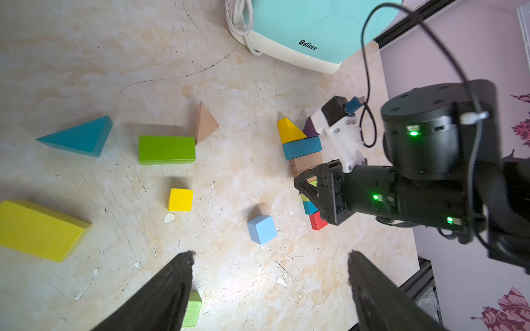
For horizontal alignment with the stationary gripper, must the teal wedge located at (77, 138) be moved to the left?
Nope.
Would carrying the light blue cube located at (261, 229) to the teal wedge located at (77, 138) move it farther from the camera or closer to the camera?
Closer.
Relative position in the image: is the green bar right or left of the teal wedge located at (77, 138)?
Right.
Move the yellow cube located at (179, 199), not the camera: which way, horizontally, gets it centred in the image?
Right.
